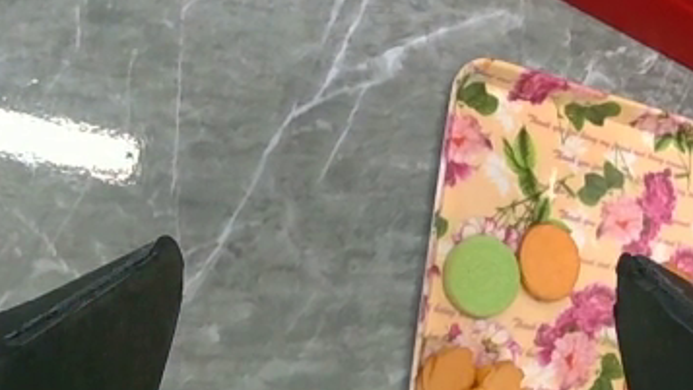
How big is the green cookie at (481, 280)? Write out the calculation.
Actual span ~ 4.4 cm
Opposite edges: (481, 235), (481, 317)
Apparent span = 317 - 235 = 82 px
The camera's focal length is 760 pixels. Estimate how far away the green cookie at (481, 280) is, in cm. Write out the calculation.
Depth = focal length * actual span / apparent span = 760 * 4.4 / 82 = 40.8 cm
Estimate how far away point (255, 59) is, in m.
0.388
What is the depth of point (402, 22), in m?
0.426
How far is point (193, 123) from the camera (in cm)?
37.1
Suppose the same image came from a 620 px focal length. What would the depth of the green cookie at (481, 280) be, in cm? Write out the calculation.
Depth = focal length * actual span / apparent span = 620 * 4.4 / 82 = 33.3 cm
